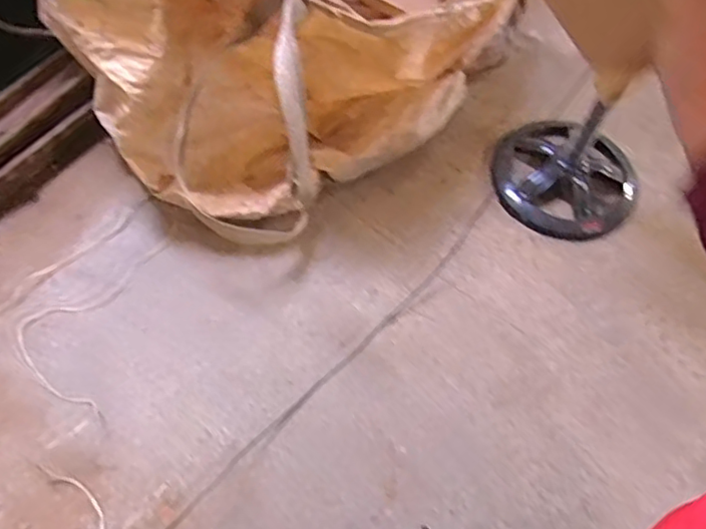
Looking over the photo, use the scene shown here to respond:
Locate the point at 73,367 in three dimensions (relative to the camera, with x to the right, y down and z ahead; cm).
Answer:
(-66.2, 24.4, 142.3)

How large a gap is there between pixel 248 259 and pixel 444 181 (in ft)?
1.98

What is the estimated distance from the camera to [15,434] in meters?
1.35

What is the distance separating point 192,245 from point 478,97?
0.95m

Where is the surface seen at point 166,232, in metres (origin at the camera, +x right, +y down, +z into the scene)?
(-0.504, -0.086, 1.628)

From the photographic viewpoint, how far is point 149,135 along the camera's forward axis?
137.6 centimetres

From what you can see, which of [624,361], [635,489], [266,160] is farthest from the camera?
[266,160]

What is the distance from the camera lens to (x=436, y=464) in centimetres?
136.1

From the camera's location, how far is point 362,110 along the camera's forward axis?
1.65m

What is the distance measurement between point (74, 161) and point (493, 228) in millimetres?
1193

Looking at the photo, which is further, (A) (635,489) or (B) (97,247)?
(B) (97,247)

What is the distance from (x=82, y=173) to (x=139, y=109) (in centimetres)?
49.5

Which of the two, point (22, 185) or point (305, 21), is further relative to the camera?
point (22, 185)

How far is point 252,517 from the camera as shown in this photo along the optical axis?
130.1 cm

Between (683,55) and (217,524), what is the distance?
1249 millimetres

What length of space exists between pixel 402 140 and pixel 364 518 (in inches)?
36.79

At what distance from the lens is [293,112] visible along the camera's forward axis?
1.06m

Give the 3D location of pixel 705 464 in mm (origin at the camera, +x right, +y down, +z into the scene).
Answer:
(805, 457, 1371)

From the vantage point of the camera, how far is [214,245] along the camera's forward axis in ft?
5.39

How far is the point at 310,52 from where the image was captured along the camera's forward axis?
1.51 metres

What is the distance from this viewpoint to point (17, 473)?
1320 millimetres

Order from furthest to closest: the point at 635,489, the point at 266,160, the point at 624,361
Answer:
the point at 266,160 > the point at 624,361 > the point at 635,489
